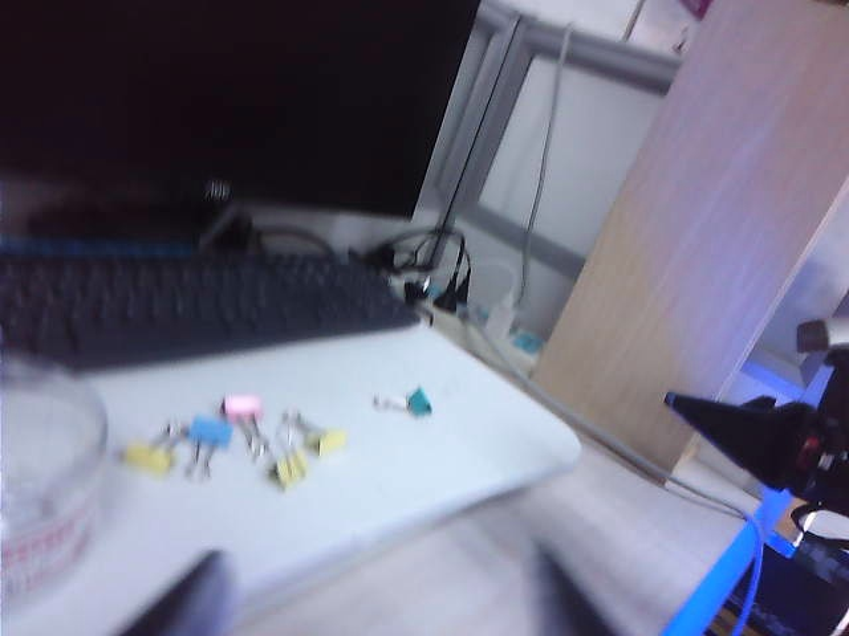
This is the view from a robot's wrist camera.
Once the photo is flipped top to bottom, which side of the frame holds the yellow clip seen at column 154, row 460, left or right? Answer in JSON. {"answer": "left"}
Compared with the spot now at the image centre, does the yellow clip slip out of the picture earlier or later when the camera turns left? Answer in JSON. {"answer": "later"}
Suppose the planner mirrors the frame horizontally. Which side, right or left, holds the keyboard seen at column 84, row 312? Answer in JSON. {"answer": "right"}
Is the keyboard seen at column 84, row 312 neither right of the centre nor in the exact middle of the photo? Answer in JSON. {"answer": "yes"}
